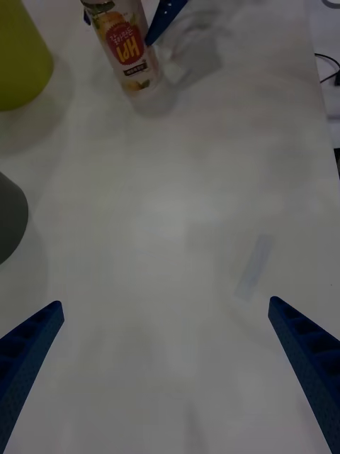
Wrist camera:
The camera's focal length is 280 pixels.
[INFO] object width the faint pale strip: 1.9 cm
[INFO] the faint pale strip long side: 8.2 cm
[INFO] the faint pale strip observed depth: 33.1 cm
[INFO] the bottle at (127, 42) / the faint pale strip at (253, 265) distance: 32.2 cm
